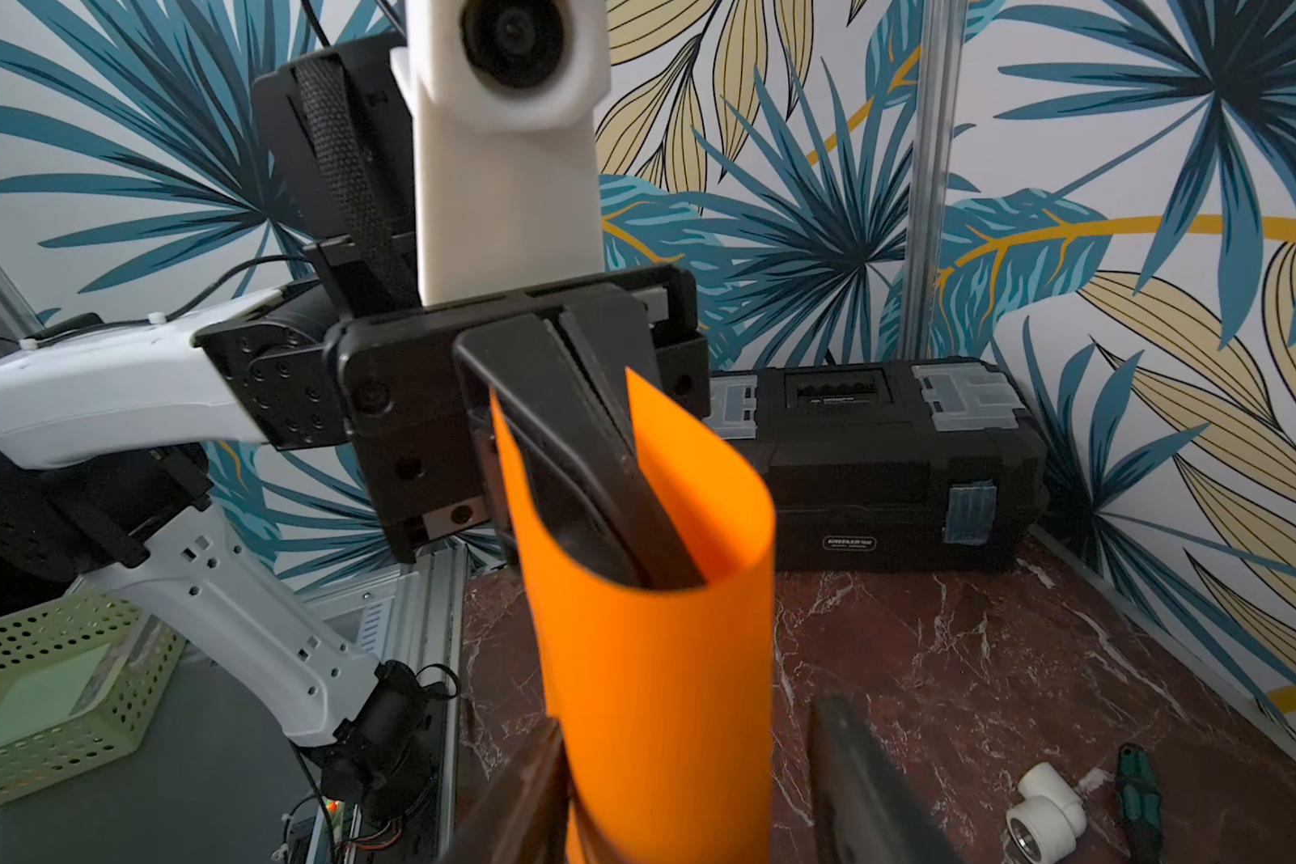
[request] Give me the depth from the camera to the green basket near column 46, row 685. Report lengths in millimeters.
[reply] Roughly 671 mm from the viewpoint.
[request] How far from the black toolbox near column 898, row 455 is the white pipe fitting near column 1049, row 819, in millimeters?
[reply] The distance is about 301 mm.
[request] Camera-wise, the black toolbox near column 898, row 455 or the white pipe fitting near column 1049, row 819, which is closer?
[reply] The white pipe fitting, by the look of it.
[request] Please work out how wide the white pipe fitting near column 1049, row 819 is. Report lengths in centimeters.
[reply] 6.0 cm, roughly.
